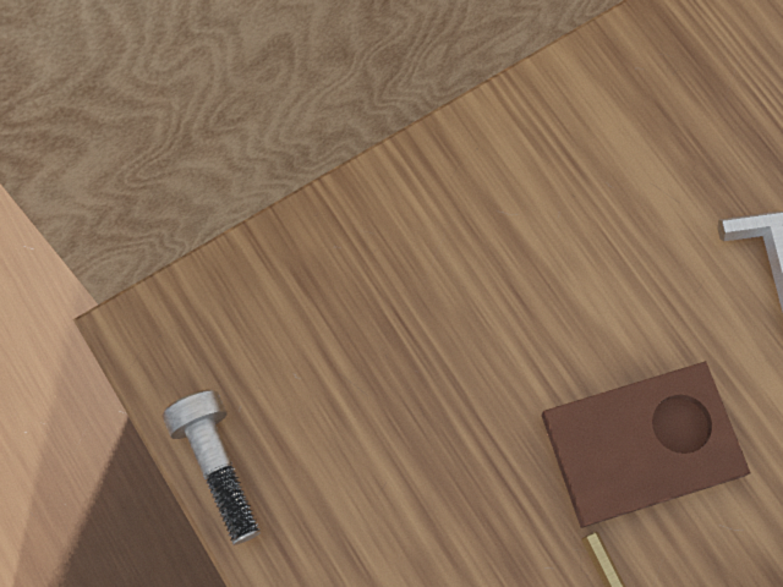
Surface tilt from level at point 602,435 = 0 degrees
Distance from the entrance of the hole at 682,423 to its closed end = 6 millimetres
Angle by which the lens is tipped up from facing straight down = 18 degrees
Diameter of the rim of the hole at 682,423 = 23 millimetres
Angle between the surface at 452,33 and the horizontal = 90 degrees
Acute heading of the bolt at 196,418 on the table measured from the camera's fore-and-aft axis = 25 degrees
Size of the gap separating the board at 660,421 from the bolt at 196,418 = 114 millimetres
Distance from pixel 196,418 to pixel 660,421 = 176 millimetres
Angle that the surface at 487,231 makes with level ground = 0 degrees
